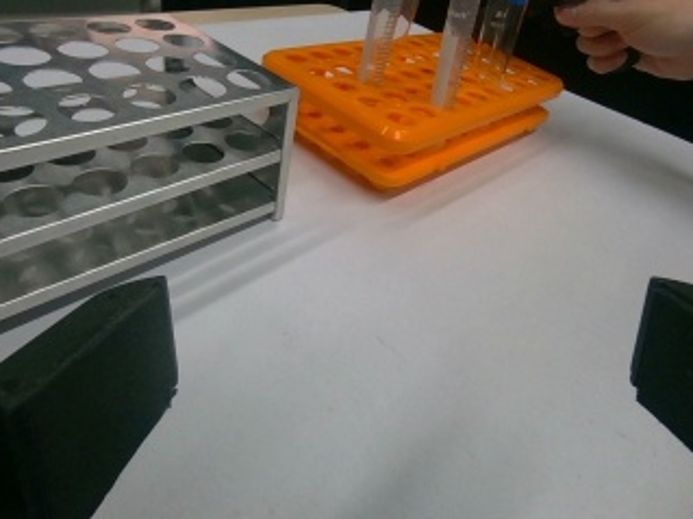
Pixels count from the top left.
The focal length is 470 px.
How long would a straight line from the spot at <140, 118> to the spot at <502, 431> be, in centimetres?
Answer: roughly 18 cm
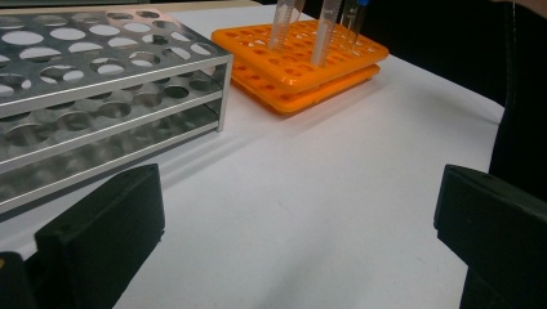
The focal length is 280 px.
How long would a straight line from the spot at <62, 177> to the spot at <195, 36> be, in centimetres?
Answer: roughly 14 cm
